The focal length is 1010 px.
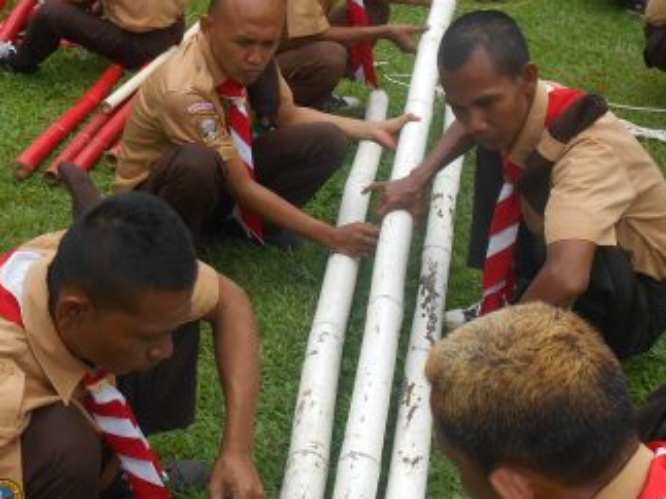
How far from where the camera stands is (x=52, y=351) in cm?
235

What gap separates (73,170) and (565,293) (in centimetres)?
162

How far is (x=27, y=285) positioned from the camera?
7.92 feet

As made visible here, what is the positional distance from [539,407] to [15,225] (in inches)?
133

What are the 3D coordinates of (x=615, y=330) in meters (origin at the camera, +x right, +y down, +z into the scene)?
(1.01, 0.29, 3.61)

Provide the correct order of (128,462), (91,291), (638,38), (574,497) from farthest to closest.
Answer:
(638,38) > (128,462) > (91,291) > (574,497)

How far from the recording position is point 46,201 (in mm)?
4783

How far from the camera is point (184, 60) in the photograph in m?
4.10

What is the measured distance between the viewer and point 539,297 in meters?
3.24

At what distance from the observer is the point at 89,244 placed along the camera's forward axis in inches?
87.9

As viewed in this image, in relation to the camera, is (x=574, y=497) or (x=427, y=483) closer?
(x=574, y=497)

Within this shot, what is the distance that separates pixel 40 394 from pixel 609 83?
478cm

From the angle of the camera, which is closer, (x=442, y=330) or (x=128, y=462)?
(x=128, y=462)

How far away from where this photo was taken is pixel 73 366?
7.84 ft

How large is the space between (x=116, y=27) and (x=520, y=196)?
3097mm

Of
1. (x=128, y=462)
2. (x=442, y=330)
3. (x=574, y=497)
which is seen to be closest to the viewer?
(x=574, y=497)

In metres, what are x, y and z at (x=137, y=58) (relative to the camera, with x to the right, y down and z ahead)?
(-1.13, -1.10, 5.91)

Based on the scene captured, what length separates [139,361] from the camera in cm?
237

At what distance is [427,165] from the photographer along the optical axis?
161 inches

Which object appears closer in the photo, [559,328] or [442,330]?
[559,328]

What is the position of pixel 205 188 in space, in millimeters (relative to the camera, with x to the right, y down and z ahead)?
(-505, -239, 4030)

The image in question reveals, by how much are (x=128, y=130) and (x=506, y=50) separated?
5.55ft

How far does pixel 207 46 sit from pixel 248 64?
20 centimetres
